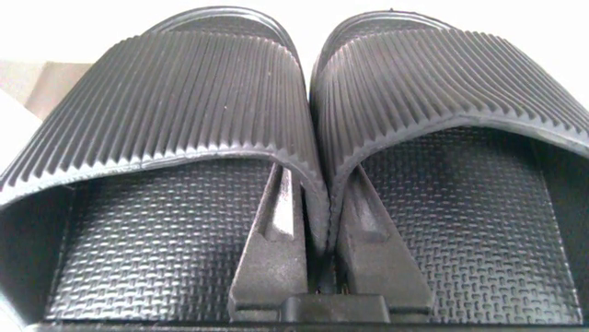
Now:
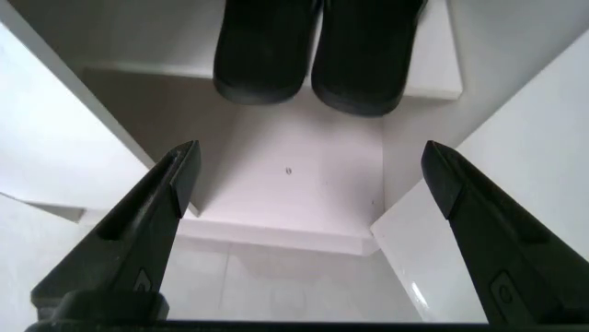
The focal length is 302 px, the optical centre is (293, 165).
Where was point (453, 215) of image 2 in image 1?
on the gripper
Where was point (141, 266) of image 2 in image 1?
on the gripper
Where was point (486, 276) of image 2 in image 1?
on the gripper
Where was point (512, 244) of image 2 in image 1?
on the gripper
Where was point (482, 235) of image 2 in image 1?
on the gripper
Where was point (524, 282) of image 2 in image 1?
on the gripper
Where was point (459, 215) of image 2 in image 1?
on the gripper
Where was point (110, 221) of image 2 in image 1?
on the gripper
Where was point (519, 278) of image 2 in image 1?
on the gripper
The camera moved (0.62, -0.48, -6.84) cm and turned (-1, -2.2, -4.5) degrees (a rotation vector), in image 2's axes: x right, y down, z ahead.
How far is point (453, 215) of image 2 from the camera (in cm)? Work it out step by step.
Match in image 1: it moves with the camera, so can't triangulate
Estimated depth: about 10.5 cm
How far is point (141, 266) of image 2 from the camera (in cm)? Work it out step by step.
Match in image 1: it moves with the camera, so can't triangulate
Estimated depth: about 7.7 cm
